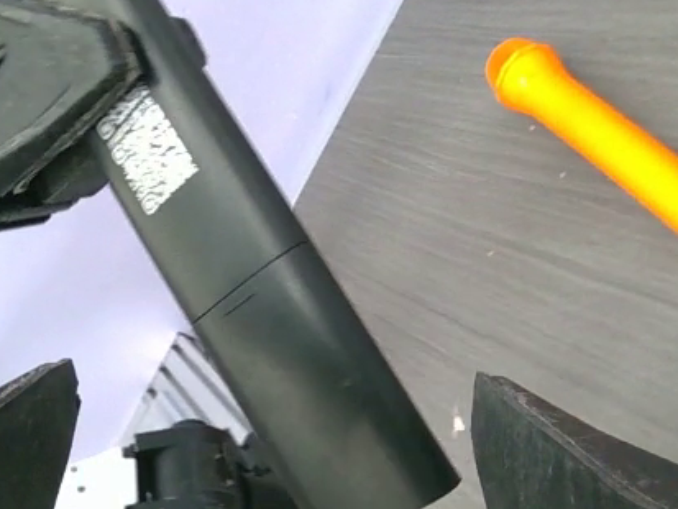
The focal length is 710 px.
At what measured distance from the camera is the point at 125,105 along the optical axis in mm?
165

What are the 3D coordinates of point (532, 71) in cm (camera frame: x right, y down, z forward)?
(13.3, -12.6, 51.3)

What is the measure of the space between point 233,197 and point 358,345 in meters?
0.042

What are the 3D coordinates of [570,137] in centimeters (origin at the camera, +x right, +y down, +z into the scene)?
(15.1, -7.6, 48.6)

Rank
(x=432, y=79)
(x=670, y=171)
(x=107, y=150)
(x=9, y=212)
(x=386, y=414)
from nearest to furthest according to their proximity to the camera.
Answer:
(x=386, y=414)
(x=107, y=150)
(x=9, y=212)
(x=670, y=171)
(x=432, y=79)

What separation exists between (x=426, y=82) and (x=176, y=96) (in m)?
0.533

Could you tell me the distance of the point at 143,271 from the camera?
2.460ft

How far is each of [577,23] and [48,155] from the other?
1.593 ft

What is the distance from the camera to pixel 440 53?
66.9 cm

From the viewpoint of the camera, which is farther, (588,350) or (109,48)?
(588,350)

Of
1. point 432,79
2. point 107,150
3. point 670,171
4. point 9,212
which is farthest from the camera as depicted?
point 432,79

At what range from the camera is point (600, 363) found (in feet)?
1.428

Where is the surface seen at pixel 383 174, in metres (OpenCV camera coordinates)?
(0.038, -0.071, 0.659)

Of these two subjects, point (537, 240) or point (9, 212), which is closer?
point (9, 212)

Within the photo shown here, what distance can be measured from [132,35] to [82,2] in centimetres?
1.7

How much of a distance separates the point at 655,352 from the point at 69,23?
367mm

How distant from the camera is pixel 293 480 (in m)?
0.153

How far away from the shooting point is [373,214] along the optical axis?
2.110ft

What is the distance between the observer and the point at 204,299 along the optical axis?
0.520 feet

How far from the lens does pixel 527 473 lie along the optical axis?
117 mm

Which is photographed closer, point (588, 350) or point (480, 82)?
point (588, 350)

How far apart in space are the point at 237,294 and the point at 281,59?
64.5 cm

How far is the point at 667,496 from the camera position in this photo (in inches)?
3.32
